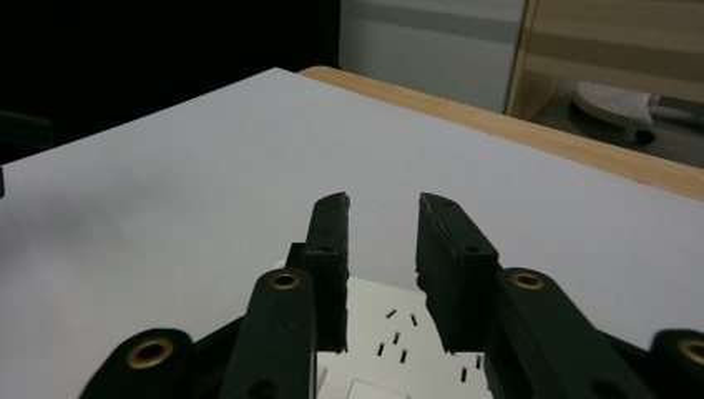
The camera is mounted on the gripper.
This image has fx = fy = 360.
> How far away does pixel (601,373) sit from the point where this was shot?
Around 48 millimeters.
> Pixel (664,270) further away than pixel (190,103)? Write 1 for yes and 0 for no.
0
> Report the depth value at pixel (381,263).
Around 274 millimeters.
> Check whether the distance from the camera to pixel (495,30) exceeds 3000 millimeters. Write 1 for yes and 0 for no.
0
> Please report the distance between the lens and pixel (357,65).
Around 1816 millimeters.
